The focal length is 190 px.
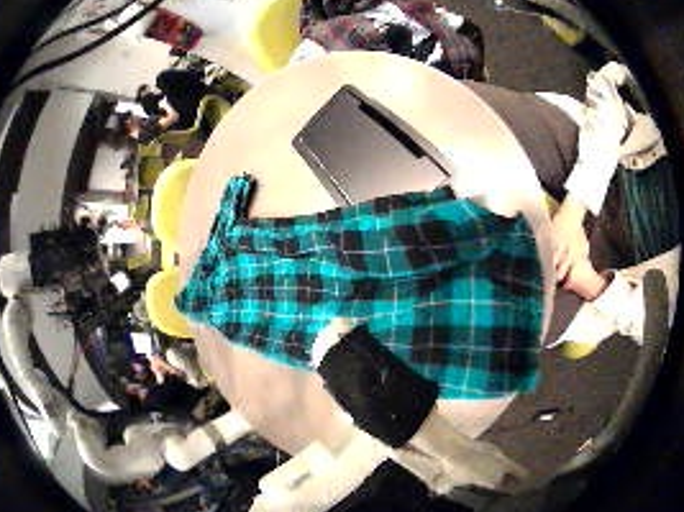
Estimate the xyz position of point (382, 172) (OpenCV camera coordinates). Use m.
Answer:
(0.052, -0.102, 0.224)

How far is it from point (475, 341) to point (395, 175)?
0.657 ft

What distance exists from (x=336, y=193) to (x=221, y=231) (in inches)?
9.91

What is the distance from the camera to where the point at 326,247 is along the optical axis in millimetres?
216

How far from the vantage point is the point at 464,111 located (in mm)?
172

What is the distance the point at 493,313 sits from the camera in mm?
159

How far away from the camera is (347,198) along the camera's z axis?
248mm

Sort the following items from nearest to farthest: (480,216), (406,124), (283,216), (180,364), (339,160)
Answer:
(480,216) → (406,124) → (339,160) → (283,216) → (180,364)

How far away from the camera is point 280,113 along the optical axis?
0.303 meters

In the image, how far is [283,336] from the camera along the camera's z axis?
0.846 ft

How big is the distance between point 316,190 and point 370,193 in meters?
0.084

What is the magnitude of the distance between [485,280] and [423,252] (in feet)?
0.256

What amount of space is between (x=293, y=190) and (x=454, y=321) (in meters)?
0.280

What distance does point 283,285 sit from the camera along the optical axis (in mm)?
285

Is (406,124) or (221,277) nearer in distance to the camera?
(406,124)

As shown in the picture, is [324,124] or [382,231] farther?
[324,124]

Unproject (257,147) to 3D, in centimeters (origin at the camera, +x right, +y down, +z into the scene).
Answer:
(-16.8, -22.0, 33.3)

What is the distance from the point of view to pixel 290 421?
1.050 ft

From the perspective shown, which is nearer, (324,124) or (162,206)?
(324,124)

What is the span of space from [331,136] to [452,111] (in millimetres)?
168

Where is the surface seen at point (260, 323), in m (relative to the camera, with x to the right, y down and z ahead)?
(-0.135, 0.115, 0.297)

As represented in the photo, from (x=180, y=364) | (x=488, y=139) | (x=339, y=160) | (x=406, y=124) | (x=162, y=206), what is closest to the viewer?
(x=488, y=139)

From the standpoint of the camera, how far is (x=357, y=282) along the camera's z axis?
230 millimetres
